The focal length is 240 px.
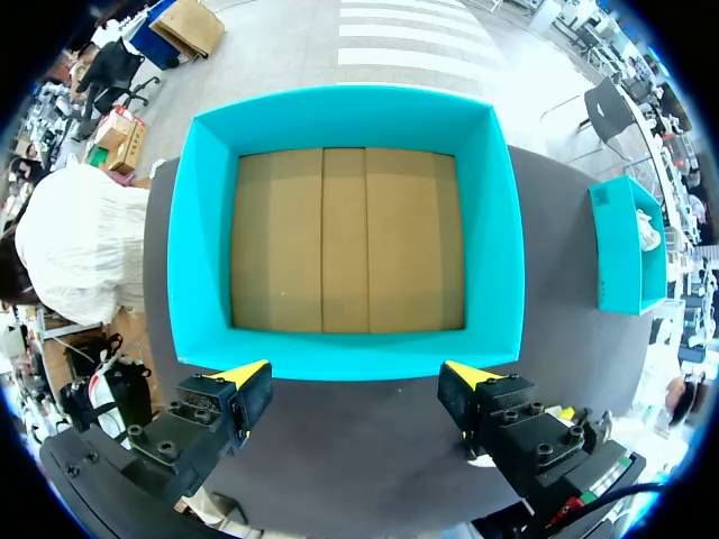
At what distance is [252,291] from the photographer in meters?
0.333

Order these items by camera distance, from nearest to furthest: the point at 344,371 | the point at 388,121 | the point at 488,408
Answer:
the point at 488,408 → the point at 344,371 → the point at 388,121

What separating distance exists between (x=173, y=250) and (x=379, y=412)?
37.0cm

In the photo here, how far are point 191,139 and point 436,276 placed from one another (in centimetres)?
38.2

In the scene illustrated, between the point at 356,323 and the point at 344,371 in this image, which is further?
the point at 356,323

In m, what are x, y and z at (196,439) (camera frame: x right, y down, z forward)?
(-0.044, 0.045, 0.042)

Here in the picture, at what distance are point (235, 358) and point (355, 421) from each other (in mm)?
232

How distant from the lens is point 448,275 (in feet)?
1.099

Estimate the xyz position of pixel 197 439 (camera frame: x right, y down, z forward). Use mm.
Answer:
(-44, 45, 42)

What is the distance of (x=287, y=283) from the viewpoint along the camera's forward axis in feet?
1.092

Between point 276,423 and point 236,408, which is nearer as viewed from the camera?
point 236,408

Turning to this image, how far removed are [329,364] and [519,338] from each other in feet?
0.653

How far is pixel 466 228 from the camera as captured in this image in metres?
0.321

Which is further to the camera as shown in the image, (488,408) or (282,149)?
(282,149)

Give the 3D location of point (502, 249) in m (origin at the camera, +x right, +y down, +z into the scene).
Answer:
(0.164, -0.028, 0.231)

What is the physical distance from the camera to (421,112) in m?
0.237

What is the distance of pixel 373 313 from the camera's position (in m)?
0.334

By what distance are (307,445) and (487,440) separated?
399 mm

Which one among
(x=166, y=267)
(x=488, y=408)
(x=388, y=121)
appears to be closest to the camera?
(x=488, y=408)

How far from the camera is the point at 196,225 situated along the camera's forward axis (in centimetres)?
24.1

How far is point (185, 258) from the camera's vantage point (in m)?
0.224

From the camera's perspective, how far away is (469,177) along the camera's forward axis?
0.972ft

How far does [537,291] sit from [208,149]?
0.573 metres
